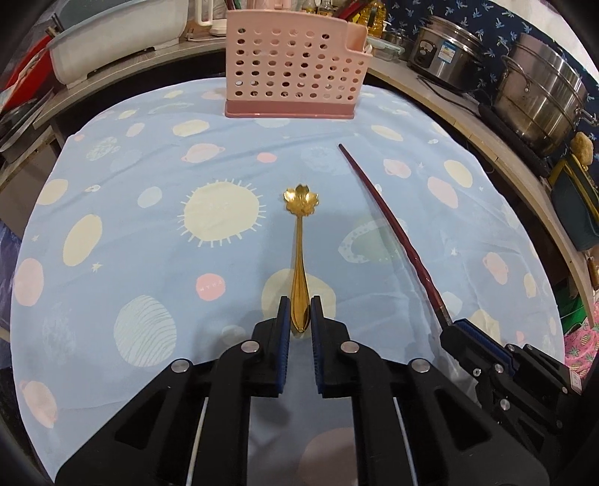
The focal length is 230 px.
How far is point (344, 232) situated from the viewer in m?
0.175

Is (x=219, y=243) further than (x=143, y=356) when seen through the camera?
Yes

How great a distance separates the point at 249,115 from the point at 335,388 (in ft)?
0.962

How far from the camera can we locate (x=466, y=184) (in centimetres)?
25.2

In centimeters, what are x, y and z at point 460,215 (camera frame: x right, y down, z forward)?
(18.2, -3.1, 21.4)

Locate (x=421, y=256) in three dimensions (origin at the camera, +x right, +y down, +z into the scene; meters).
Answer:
(0.101, 0.011, 0.174)

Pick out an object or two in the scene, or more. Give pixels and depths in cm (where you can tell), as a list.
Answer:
- pink perforated utensil holder (292, 71): 21.7 cm
- white basin (115, 37)
- blue planet-print cloth (149, 232): 15.0 cm
- rice cooker (445, 56)
- dark red chopstick (407, 245): 17.4 cm
- gold spoon (299, 261): 15.6 cm

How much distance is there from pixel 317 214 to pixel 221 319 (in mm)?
106

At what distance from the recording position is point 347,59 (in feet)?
0.705

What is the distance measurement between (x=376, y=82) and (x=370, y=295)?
1.834ft

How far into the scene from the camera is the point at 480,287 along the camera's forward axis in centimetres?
16.5

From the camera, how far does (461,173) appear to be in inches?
10.46

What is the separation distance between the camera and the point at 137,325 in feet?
0.370

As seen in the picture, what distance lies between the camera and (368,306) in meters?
0.145

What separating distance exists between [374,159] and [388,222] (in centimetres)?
9.1

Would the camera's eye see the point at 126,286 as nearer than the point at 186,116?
Yes

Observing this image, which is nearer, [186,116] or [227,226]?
[227,226]

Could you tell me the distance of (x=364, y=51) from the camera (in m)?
0.220
